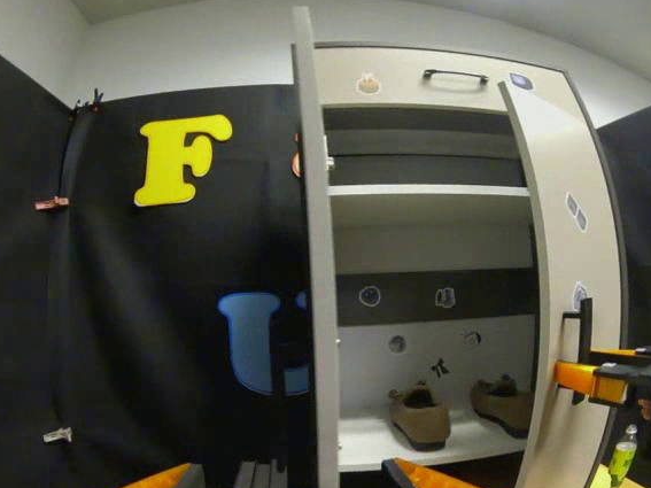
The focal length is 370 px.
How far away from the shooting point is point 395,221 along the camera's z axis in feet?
2.53

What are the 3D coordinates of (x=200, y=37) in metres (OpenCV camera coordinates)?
(-0.436, -0.924, 1.139)

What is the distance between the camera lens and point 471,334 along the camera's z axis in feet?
2.48

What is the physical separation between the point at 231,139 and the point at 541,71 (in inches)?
33.12

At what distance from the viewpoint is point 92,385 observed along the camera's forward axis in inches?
30.92

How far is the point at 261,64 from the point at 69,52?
79.3 cm

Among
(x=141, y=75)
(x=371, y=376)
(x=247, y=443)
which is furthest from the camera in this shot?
(x=141, y=75)

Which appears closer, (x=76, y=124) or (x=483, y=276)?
(x=483, y=276)

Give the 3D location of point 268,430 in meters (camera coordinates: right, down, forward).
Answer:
(-0.149, 0.574, 0.874)

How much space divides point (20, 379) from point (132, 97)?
1026 mm

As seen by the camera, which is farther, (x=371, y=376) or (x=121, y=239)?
(x=121, y=239)

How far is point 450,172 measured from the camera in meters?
0.84

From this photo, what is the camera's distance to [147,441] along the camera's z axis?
2.613 ft

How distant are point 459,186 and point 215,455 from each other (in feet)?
3.18

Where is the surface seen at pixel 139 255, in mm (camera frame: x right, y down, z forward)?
(-498, 22, 899)

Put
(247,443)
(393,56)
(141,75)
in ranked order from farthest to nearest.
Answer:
(141,75), (247,443), (393,56)

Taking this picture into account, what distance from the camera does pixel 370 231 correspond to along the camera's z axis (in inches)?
31.74

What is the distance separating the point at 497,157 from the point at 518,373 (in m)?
0.59

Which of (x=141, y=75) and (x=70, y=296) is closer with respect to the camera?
(x=70, y=296)

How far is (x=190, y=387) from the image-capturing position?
0.85 meters

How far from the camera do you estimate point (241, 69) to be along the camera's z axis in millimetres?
1107

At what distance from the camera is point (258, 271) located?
37.61 inches

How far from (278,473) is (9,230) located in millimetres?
916
